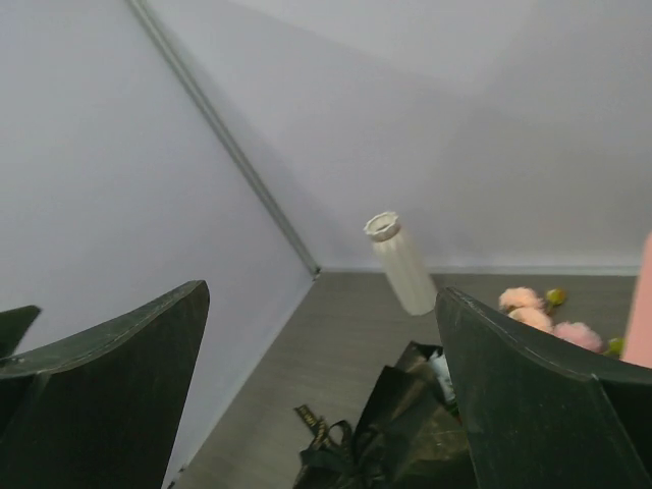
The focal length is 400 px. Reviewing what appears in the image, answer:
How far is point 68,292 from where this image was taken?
2.584ft

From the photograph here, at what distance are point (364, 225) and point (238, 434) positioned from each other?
57.2 cm

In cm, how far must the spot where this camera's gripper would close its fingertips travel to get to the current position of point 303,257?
109.3

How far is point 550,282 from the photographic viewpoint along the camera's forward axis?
2.546 ft

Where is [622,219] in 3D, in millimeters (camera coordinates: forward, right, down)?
(688, 515, -43)

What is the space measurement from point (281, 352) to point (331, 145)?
0.53 metres

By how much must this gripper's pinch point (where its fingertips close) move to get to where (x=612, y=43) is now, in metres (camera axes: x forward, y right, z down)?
(0.385, 0.388, -0.289)

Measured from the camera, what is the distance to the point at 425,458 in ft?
1.80

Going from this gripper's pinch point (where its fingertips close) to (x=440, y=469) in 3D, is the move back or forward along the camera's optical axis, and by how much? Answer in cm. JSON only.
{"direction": "forward", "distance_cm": 38.8}

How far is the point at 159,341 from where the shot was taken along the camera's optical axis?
0.348 ft

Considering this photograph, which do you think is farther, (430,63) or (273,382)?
(273,382)

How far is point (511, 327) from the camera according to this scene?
98mm

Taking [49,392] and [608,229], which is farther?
[608,229]

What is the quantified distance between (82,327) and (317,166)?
0.62 m

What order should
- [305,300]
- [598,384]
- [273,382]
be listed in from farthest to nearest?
[305,300] → [273,382] → [598,384]

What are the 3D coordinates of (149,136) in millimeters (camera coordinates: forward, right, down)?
(912, -410, -248)

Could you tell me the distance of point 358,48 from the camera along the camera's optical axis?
0.72m

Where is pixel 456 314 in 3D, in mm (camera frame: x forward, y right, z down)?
(127, 41, 22)

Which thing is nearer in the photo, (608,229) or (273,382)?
(608,229)

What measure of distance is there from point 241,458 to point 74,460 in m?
0.85

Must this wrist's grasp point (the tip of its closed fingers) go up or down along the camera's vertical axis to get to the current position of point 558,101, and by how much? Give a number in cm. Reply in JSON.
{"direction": "up", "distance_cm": 23.9}

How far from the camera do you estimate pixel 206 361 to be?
1002mm

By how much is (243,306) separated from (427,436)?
25.91 inches

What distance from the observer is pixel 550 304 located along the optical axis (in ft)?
2.41

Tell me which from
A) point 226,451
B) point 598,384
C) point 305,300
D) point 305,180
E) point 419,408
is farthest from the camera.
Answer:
point 305,300

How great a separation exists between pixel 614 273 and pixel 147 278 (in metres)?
0.95

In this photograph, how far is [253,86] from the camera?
898mm
